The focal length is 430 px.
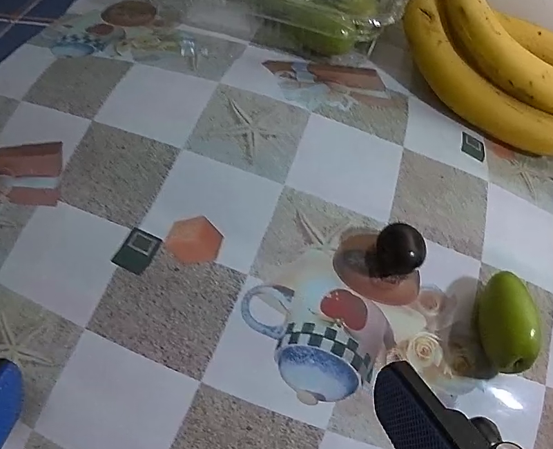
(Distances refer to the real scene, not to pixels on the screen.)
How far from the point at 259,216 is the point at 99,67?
17.4 cm

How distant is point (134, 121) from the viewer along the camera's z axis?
0.863ft

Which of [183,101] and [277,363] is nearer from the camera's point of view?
[277,363]

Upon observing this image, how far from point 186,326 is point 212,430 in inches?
2.15

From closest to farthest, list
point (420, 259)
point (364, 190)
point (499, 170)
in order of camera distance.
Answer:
point (420, 259) → point (364, 190) → point (499, 170)

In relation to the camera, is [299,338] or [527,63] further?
[527,63]

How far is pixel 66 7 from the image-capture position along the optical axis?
0.335 m

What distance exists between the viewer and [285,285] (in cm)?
22.4

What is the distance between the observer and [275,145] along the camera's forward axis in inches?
10.50

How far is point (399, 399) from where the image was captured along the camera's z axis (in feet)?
0.334

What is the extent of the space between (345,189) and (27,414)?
0.221m

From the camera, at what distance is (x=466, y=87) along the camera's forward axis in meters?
0.283

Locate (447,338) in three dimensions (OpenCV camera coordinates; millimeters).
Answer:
(99, 62, 221)

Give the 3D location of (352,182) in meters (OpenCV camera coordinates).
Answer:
(0.048, -0.026, 0.261)

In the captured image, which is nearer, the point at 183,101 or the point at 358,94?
the point at 183,101

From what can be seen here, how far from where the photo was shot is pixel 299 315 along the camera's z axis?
0.217 meters

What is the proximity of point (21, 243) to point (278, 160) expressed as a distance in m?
0.165

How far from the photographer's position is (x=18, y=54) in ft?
0.939

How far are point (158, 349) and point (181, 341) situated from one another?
0.041 feet

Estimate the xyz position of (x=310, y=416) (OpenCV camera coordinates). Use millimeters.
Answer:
(20, 94, 193)

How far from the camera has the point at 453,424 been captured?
8.4 cm

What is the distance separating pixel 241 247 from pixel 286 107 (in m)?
0.108

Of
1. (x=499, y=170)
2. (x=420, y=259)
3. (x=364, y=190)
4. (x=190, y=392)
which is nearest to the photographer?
(x=190, y=392)
